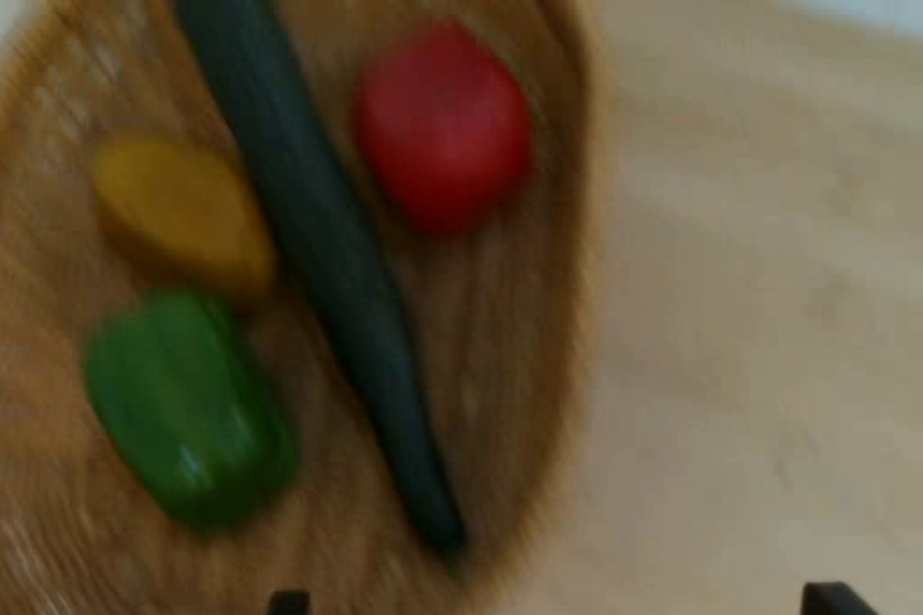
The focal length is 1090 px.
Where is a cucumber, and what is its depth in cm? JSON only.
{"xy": [328, 242], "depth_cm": 43.6}
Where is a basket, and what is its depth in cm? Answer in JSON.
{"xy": [87, 603], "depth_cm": 43.7}
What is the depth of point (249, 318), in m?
0.479
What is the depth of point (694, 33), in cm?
51.9
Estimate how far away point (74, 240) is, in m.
0.500
